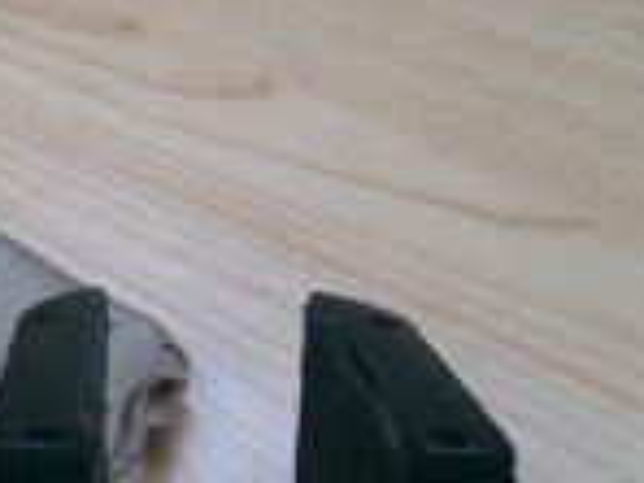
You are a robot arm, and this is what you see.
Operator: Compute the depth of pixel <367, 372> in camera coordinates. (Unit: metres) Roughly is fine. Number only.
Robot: 0.08
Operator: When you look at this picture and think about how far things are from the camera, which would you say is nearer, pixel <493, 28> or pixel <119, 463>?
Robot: pixel <119, 463>
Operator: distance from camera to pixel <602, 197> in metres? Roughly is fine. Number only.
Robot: 0.18
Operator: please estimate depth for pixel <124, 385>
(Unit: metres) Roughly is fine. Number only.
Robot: 0.13
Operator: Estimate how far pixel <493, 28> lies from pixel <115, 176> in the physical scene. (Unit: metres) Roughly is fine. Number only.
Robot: 0.09
